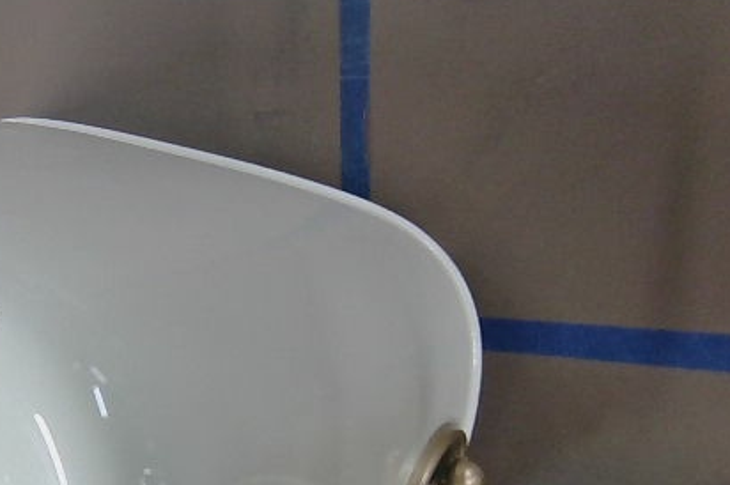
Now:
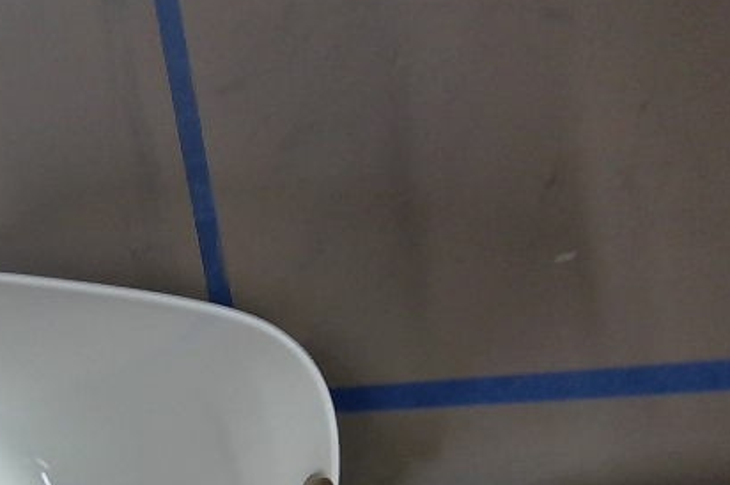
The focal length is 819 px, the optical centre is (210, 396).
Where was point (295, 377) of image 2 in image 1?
[439, 300]
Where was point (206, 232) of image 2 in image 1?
[348, 101]
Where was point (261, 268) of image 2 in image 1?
[412, 155]
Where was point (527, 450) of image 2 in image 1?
[729, 436]
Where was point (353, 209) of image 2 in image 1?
[553, 87]
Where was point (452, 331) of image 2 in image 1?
[659, 267]
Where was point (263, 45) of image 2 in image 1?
out of view
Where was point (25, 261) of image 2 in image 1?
[121, 117]
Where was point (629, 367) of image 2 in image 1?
out of view
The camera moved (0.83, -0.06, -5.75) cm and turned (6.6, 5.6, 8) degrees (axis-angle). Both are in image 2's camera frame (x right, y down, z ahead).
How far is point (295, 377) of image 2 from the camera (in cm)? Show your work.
Match in image 1: (439, 300)
Lens distortion: small
Without the rotation = (439, 300) rotated by (-6.6, -5.6, -8) degrees = (345, 371)
Disparity in x = 345 − 295 = 50 px
Pixels from centre = 345 − 210 = 135 px
Depth = (focal length × move right − pixels from centre × move ahead) / disparity = (819 × 0.83 − 135 × (-5.75)) / 50 = (679.77 − (-776.25)) / 50 = 1456.02 / 50 = 29.1 cm
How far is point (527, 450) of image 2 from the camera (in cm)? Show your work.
Match in image 1: (729, 436)
Lens distortion: small
Without the rotation = (729, 436) rotated by (-6.6, -5.6, -8) degrees = (633, 462)
Disparity in x = 633 − 527 = 106 px
Pixels from centre = 633 − 210 = 423 px
Depth = (focal length × move right − pixels from centre × move ahead) / disparity = (819 × 0.83 − 423 × (-5.75)) / 106 = (679.77 − (-2432.25)) / 106 = 3112.02 / 106 = 29.4 cm
